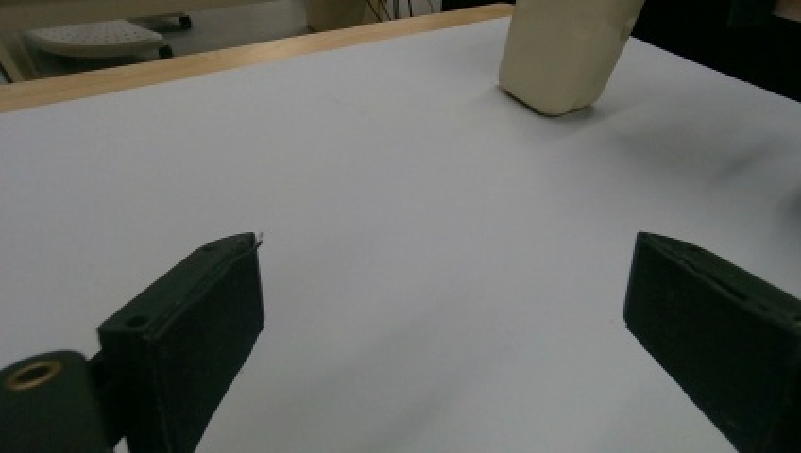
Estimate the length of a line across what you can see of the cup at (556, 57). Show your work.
True span ≈ 9.6 cm
Endpoints: (503, 57), (618, 57)
Span in pixels = 618 − 503 = 115 px
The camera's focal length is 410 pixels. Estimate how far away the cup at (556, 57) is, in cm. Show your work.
Depth = focal length × true span / span in pixels = 410 × 9.6 / 115 = 34.2 cm
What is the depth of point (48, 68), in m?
1.493
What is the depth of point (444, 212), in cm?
26.7
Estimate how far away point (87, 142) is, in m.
0.285
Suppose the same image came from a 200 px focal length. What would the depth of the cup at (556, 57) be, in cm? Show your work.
Depth = focal length × true span / span in pixels = 200 × 9.6 / 115 = 16.7 cm
